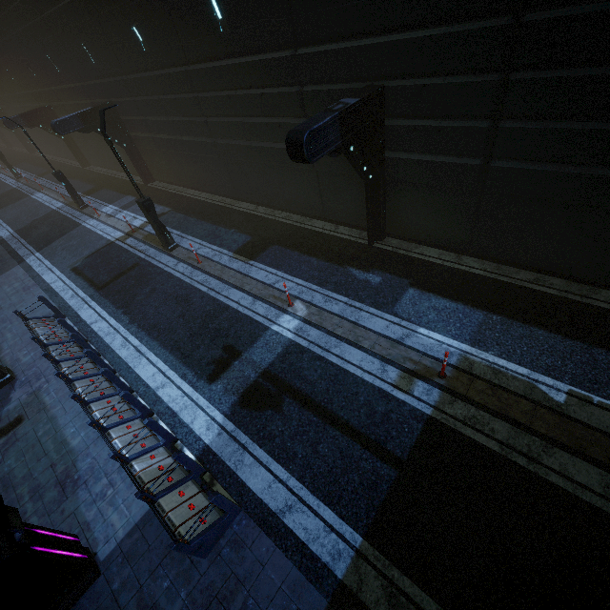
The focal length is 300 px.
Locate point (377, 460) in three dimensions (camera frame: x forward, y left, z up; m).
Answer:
(6.39, -1.53, -3.27)

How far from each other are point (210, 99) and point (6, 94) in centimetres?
3430

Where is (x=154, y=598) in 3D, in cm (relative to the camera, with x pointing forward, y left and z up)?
(553, 272, -531)

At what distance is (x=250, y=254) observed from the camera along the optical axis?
12.8 m

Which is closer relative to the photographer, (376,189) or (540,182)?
(540,182)

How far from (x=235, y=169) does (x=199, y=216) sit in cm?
315

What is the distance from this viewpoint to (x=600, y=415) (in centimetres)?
618

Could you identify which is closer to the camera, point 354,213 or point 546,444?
point 546,444

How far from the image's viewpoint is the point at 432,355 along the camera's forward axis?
311 inches

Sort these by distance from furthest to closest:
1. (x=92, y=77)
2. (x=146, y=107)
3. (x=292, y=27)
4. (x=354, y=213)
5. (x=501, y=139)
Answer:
1. (x=92, y=77)
2. (x=146, y=107)
3. (x=354, y=213)
4. (x=292, y=27)
5. (x=501, y=139)

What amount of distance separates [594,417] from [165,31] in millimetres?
18658

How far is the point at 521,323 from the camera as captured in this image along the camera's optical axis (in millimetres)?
8000

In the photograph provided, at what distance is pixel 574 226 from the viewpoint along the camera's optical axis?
25.8ft

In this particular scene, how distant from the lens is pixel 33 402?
935 cm

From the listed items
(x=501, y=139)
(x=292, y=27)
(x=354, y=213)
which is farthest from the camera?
(x=354, y=213)

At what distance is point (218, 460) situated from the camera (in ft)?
23.1

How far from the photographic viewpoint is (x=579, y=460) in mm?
5754

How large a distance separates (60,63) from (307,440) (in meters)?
27.5

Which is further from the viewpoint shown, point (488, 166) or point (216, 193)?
point (216, 193)

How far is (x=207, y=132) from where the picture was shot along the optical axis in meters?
14.5

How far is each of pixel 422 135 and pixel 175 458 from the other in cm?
1005

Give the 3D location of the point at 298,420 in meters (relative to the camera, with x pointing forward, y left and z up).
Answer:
(7.33, 0.15, -2.78)

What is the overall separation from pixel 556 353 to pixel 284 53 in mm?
11453
